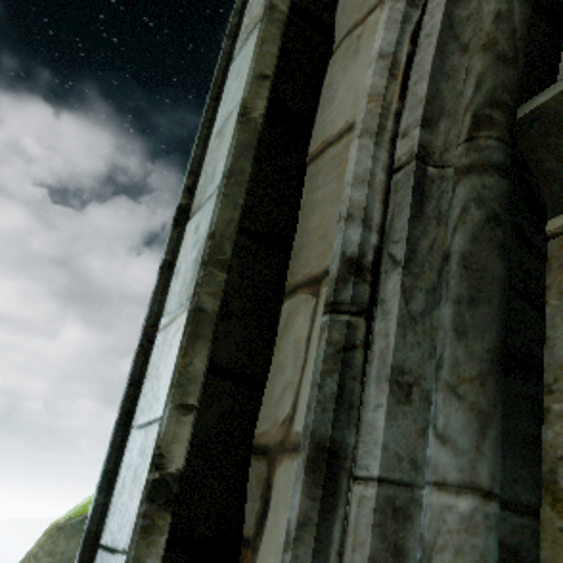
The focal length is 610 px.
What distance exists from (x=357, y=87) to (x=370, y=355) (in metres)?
0.76

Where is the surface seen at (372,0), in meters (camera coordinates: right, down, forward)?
(0.24, -0.70, 1.58)

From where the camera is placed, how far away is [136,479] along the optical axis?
144 centimetres

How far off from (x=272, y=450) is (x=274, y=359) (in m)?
0.22

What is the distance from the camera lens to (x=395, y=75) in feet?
3.78

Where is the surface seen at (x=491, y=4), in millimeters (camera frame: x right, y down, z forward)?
(350, -455, 1015)

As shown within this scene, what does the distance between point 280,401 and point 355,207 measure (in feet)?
1.38

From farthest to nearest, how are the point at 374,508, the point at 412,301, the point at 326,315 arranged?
the point at 326,315 > the point at 412,301 > the point at 374,508

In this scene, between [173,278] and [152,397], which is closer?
[152,397]

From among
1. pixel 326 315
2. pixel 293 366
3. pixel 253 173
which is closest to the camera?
pixel 326 315

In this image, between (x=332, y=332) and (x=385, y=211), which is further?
(x=385, y=211)

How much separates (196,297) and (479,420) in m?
0.77

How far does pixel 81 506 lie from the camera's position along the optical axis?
3.58 m

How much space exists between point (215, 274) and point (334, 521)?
0.67 meters

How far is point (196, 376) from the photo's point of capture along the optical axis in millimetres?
1275

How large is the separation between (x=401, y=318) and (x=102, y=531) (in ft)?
3.54

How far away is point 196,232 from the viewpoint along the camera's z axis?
176 cm

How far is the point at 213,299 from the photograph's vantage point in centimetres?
135

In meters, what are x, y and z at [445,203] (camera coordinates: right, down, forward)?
(0.27, -0.12, 0.99)

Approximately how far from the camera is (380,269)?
1006 mm

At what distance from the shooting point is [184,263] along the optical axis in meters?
1.76

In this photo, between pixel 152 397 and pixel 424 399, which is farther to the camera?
pixel 152 397

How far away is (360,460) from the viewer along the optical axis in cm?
87
